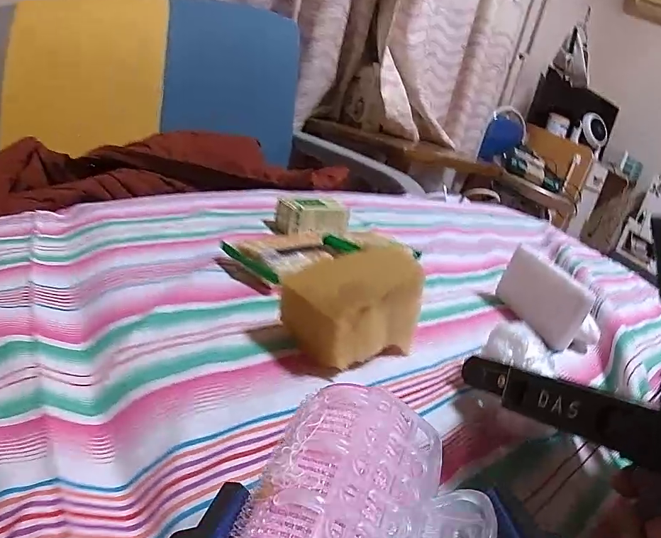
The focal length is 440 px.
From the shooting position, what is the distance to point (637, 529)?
0.417 ft

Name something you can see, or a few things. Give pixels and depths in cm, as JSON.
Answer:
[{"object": "pink plastic cup", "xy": [347, 514], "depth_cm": 8.4}]

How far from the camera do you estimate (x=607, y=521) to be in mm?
155

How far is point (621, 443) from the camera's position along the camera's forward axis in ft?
0.39

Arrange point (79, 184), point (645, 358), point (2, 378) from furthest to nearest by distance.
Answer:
1. point (79, 184)
2. point (645, 358)
3. point (2, 378)

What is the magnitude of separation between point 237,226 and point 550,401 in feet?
1.07

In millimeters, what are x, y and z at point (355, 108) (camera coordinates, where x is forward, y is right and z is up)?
(1414, 75, 549)

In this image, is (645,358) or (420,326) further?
(645,358)

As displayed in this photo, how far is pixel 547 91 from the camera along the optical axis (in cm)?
218.3

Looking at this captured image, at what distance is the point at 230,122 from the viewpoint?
40.53 inches

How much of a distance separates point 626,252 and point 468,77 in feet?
5.34

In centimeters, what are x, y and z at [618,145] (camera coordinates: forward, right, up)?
(244.8, 189.9, 97.1)

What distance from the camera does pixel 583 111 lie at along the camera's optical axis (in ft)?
7.18

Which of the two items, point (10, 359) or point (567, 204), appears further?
point (567, 204)

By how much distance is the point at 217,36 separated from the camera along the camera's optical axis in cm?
95.2

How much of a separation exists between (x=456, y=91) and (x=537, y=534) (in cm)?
182.3

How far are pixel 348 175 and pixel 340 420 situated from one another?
75.5 cm

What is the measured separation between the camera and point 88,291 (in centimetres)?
26.8
